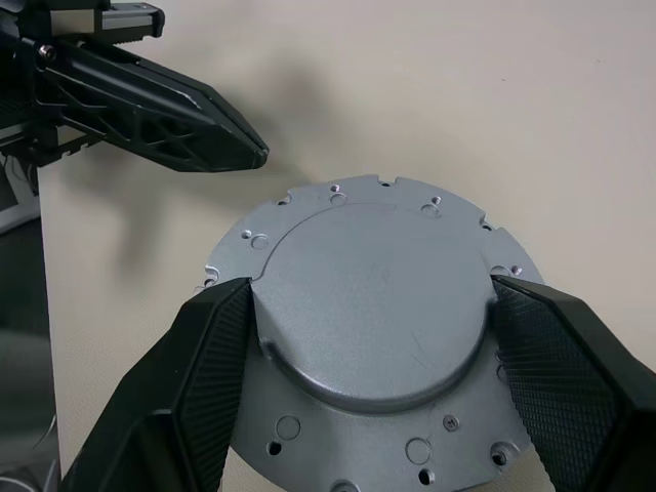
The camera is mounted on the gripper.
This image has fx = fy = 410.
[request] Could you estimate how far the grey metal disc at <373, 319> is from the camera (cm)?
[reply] 9.1 cm
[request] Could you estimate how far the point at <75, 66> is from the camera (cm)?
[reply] 12.1 cm
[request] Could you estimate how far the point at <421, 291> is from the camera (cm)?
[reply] 9.6 cm
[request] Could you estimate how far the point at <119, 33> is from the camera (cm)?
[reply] 15.0 cm
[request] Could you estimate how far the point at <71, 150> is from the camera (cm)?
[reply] 14.6 cm
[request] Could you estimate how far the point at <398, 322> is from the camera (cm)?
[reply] 9.1 cm
